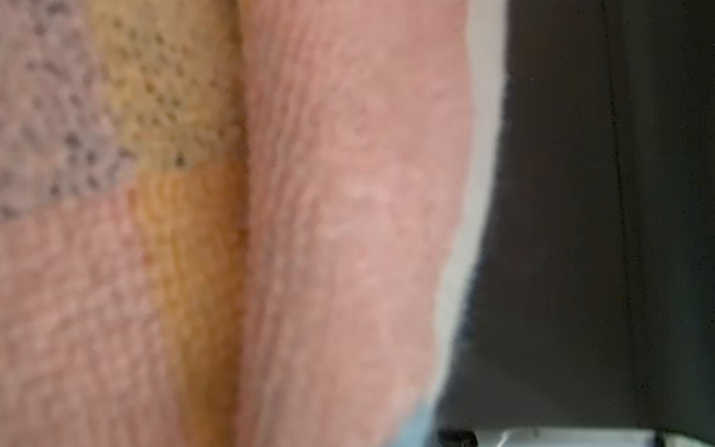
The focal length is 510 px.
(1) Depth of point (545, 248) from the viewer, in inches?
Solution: About 6.0 in.
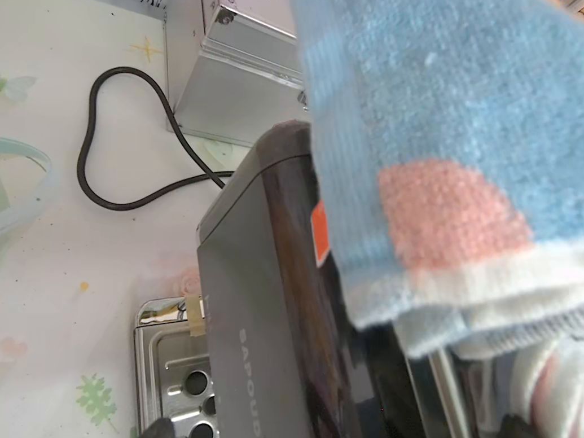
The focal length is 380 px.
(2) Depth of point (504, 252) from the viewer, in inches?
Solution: About 2.7 in.
